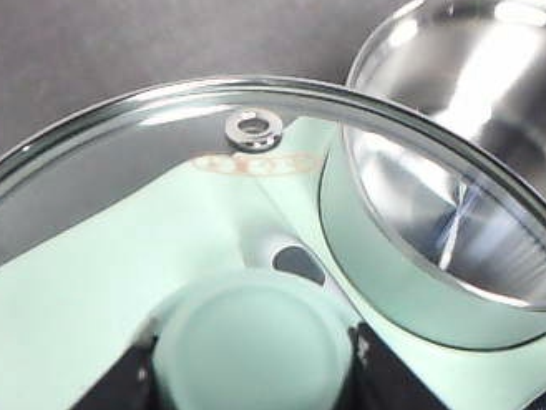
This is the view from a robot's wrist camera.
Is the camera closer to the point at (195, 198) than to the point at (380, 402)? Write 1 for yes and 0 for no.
0
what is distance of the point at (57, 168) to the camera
approx. 16.6 cm
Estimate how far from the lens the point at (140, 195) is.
approx. 37.4 cm
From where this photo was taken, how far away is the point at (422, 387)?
approx. 9.9 cm
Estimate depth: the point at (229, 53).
approx. 49.9 cm
